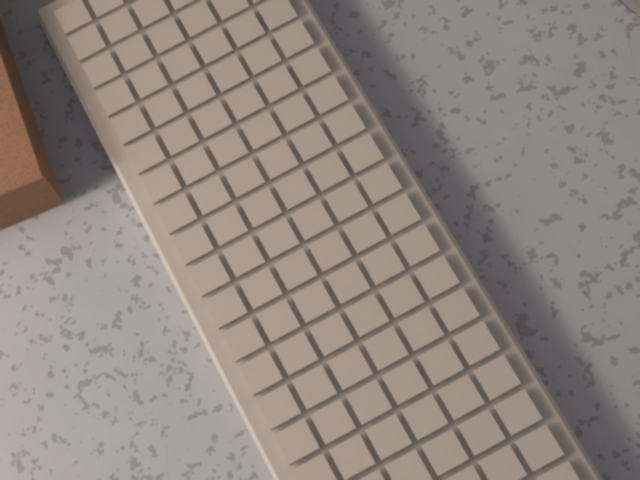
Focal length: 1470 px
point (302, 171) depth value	0.728 m.
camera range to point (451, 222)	0.724 m.
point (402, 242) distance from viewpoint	0.706 m.
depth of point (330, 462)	0.673 m.
